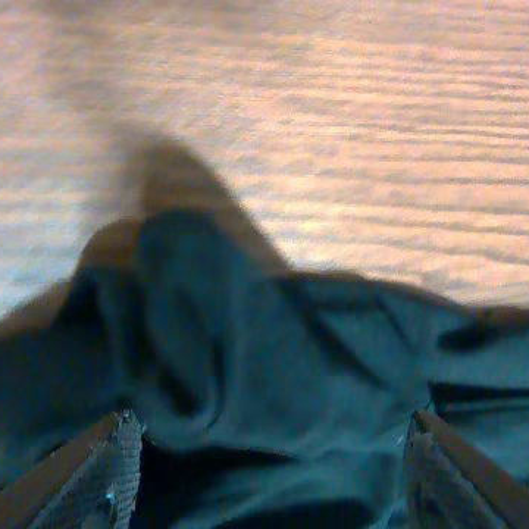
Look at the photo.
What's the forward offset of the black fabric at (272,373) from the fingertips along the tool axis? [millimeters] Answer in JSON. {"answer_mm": 120}
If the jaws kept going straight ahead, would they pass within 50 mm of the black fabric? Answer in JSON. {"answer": false}
